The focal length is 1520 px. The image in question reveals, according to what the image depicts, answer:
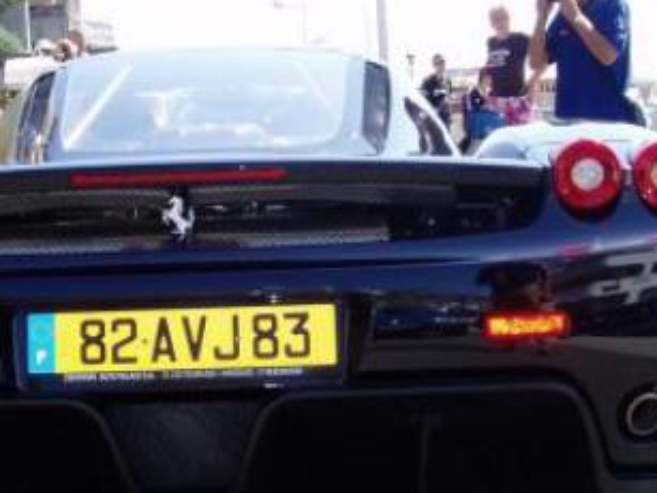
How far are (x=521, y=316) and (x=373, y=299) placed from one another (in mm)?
294

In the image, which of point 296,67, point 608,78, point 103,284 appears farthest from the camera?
point 608,78

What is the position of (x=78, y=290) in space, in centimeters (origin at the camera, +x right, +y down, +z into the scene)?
(-49, 9, 295)

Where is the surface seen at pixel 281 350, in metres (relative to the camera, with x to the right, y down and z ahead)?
(-0.09, 0.20, 2.95)

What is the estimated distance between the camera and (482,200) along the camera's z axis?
122 inches

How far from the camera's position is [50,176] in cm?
303

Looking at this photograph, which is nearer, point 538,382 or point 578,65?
point 538,382

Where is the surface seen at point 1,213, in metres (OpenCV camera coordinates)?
(-0.66, -0.07, 3.05)

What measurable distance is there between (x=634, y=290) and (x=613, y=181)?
0.23 meters

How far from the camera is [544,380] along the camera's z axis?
9.93 feet

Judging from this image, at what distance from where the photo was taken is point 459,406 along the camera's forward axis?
300cm

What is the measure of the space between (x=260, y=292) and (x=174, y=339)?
0.19 m

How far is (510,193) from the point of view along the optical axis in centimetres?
313

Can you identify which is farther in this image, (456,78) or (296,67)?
(456,78)

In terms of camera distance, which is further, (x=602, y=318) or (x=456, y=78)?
(x=456, y=78)

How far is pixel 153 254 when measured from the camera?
2999mm

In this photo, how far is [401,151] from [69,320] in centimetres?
95

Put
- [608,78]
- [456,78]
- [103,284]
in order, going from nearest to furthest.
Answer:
1. [103,284]
2. [608,78]
3. [456,78]

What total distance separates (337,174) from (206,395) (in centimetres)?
50

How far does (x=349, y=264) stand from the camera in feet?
9.82

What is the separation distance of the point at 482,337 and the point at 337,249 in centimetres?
33

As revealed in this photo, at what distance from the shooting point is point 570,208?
3.13m

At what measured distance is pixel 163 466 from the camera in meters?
3.02
